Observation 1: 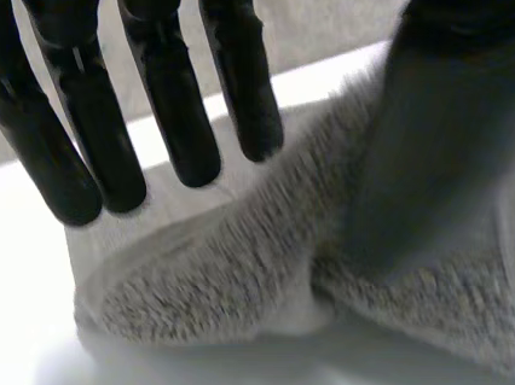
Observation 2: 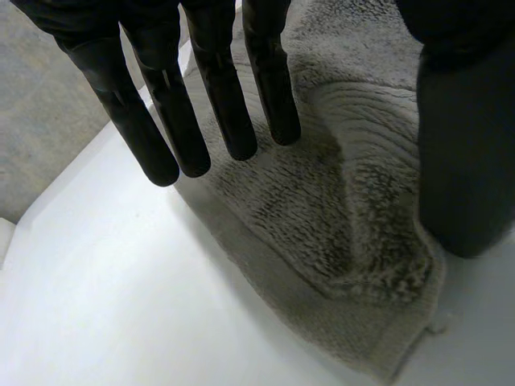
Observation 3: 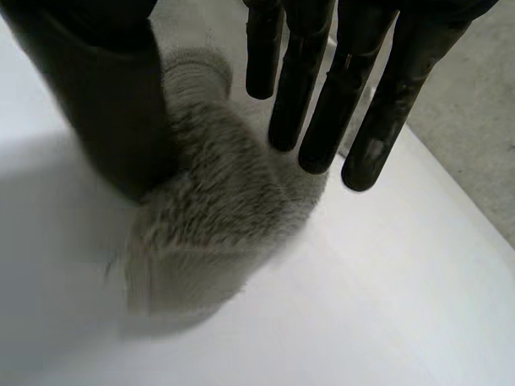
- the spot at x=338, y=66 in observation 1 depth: 67 cm
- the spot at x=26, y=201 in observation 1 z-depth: 42 cm
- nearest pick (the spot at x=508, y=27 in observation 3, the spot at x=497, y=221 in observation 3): the spot at x=508, y=27 in observation 3
